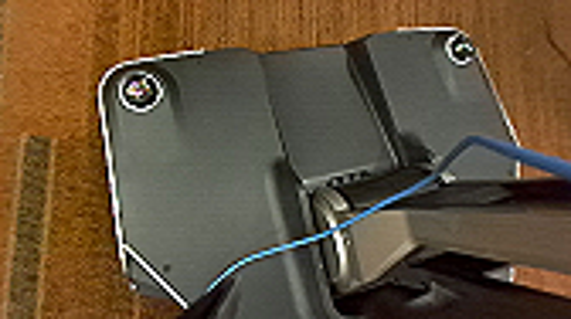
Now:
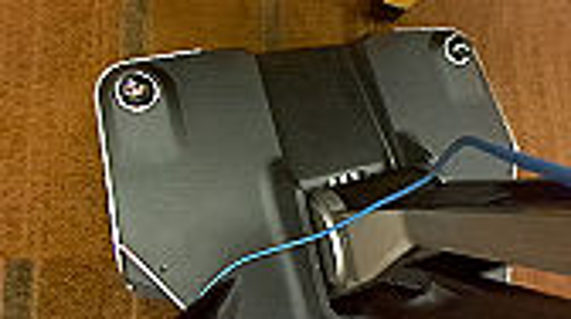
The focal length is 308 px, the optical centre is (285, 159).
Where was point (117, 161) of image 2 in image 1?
[120, 161]
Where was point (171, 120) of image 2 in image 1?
[174, 120]
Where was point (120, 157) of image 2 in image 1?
[124, 157]
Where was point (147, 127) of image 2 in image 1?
[151, 127]
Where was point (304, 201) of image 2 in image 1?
[307, 201]
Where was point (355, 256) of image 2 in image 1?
[358, 256]
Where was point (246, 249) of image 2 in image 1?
[249, 249]
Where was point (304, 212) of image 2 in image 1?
[307, 212]
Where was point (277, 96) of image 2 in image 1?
[279, 96]
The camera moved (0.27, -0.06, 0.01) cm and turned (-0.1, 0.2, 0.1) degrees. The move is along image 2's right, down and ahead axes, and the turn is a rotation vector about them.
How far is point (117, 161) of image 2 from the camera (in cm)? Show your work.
In image 1: (120, 161)
Lens distortion: small
With the camera's turn undone = (120, 161) rotated by (0.1, -0.2, -0.1) degrees = (119, 161)
Disparity in x = 119 − 117 = 2 px, too small to triangulate
Depth ≈ 39.1 cm
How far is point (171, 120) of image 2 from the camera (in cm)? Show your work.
In image 1: (174, 120)
Lens distortion: small
With the camera's turn undone = (174, 120) rotated by (0.1, -0.2, -0.1) degrees = (173, 120)
Disparity in x = 173 − 171 = 2 px, too small to triangulate
Depth ≈ 41.7 cm
